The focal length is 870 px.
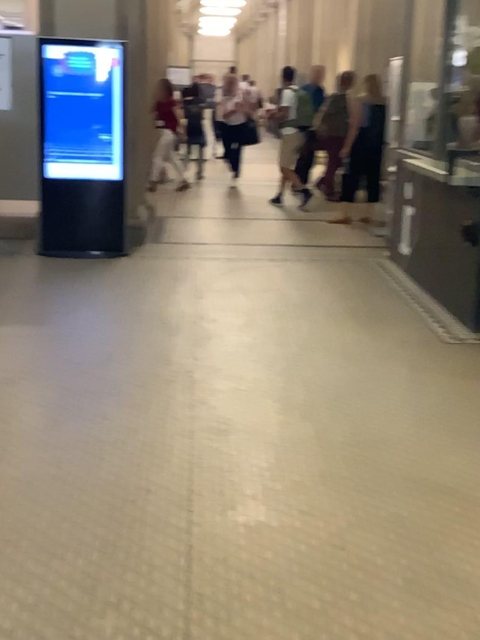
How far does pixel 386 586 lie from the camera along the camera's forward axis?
2699 millimetres

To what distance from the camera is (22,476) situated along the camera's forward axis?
3.34 metres

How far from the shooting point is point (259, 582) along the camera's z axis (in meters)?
2.70

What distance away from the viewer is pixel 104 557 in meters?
2.81

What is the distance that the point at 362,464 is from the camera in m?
3.54

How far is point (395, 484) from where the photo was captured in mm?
3369

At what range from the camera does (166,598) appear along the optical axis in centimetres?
260

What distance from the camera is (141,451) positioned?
3.58 m

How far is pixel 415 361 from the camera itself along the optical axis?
4849 mm

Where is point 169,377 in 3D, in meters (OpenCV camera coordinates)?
(-0.35, 0.29, 4.45)
